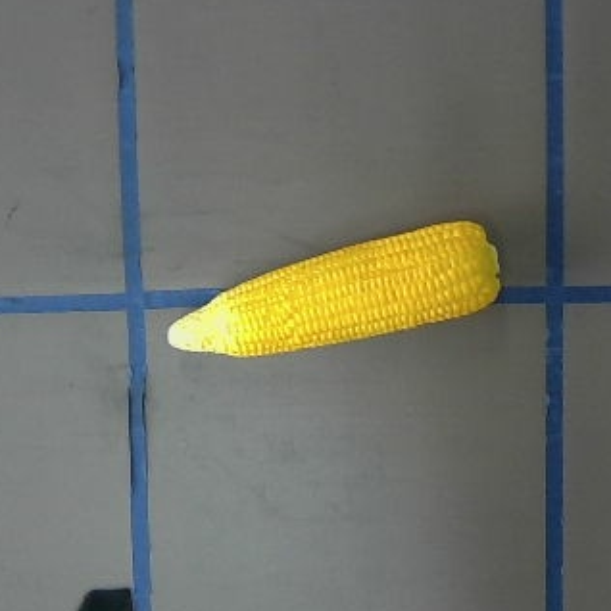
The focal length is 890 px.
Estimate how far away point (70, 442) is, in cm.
52.1
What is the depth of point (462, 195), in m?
0.505
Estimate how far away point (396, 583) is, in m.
0.519
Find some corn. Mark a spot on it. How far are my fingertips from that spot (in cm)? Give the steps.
Where the fingertips would meet: pixel (398, 604), depth ≈ 16.0 cm
Corn: pixel (433, 273), depth ≈ 46.1 cm
Forward = object depth - fingertip depth = 46.1 - 16.0 = 30.1 cm
Right of the fingertips ≈ 4.0 cm
Down from the fingertips ≈ -6.2 cm
Total distance = √(forward² + right² + down²) = √(30.1² + 4.0² + (-6.2)²) = 31.0 cm
